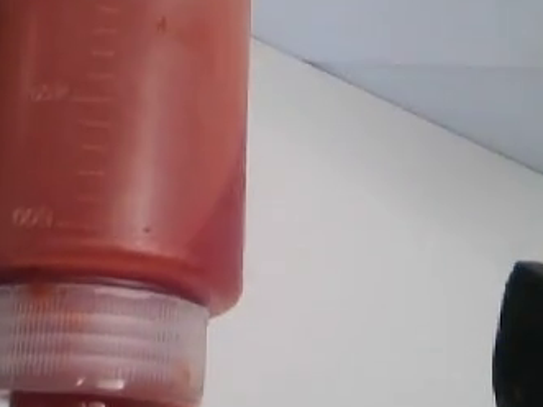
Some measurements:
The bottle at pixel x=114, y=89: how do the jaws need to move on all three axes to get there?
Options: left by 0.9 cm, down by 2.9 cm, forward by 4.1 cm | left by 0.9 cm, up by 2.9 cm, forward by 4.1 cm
left by 0.9 cm, up by 2.9 cm, forward by 4.1 cm
